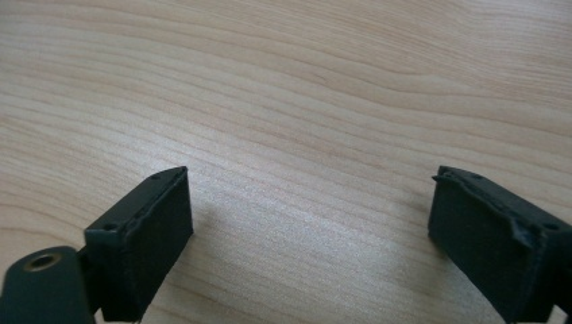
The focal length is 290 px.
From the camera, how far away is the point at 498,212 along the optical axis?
0.06 meters

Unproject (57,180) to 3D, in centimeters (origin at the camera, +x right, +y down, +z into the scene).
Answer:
(-8.8, 0.7, 11.3)

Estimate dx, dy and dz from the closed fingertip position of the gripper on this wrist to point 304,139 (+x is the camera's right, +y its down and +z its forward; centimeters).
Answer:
(-0.1, -1.5, 0.4)

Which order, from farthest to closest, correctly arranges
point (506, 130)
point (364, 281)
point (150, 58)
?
point (150, 58), point (506, 130), point (364, 281)

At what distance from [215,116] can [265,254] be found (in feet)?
0.20

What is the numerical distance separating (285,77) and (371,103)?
0.04 m

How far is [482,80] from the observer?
0.12 meters

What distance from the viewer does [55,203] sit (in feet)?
0.36

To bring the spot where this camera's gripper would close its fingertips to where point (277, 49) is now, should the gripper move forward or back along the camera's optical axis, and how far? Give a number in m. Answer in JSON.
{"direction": "forward", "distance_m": 0.024}

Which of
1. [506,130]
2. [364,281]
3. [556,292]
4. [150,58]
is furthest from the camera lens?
[150,58]

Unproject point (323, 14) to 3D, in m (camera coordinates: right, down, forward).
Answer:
(0.019, -0.073, 0.145)

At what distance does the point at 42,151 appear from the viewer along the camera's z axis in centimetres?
11.8

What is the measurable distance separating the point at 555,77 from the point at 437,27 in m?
0.05

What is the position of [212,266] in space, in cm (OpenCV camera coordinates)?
(-2.4, 3.5, 9.8)

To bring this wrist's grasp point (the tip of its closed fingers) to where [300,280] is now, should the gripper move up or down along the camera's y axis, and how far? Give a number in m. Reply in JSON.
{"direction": "down", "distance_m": 0.032}

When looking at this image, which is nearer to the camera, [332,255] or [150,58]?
[332,255]

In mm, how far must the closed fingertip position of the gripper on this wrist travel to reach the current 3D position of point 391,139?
36

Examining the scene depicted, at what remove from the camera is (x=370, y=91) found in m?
0.12

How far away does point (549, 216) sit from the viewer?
5.9cm

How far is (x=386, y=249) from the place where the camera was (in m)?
0.10

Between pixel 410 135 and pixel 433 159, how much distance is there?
13 millimetres

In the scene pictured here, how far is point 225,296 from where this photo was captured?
0.09 meters

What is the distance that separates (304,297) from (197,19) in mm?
136

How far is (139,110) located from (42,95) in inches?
1.86

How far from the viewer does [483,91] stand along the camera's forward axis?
0.403 ft

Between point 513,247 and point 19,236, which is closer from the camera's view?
point 513,247

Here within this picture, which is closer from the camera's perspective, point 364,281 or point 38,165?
point 364,281
